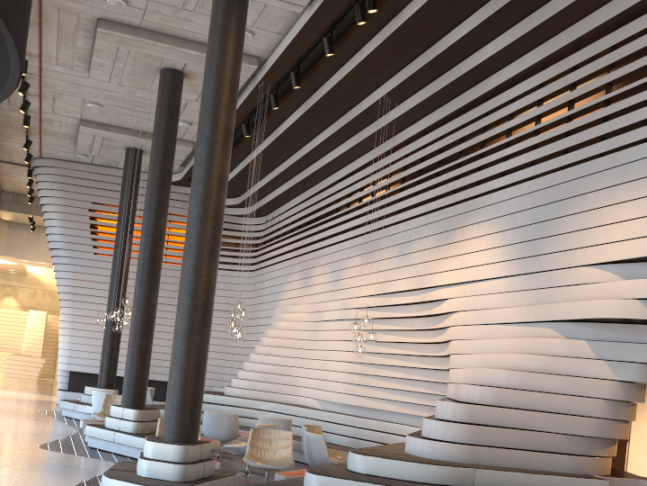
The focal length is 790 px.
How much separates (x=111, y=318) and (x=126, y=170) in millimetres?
5156

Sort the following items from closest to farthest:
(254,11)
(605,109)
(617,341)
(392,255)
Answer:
(617,341) < (605,109) < (254,11) < (392,255)

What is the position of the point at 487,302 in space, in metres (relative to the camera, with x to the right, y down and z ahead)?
(1.92, 0.70, 9.25)

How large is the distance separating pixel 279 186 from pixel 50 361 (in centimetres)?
2371

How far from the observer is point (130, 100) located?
591 inches

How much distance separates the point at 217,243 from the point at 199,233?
0.21 m

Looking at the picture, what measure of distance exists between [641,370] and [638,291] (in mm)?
749

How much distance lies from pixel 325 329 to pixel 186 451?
6.91 meters

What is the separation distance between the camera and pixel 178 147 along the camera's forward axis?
17.3 metres

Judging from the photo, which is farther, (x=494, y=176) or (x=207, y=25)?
(x=207, y=25)

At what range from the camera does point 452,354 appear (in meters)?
9.97

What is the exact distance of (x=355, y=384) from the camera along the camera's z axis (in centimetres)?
1306

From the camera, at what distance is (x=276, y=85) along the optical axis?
13228mm

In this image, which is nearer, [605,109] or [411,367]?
[605,109]

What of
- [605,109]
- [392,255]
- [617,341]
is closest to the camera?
[617,341]

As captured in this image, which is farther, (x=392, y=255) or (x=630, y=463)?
(x=392, y=255)

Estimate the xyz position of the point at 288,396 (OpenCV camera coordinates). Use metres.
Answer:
(-0.67, 2.94, 15.01)

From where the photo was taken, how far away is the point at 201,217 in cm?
816

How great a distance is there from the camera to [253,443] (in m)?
10.1

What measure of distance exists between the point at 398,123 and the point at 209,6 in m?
3.24

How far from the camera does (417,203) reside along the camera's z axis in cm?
1164

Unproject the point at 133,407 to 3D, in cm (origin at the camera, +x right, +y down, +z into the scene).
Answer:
(-292, 250, 1193)

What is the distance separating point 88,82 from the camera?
1429cm
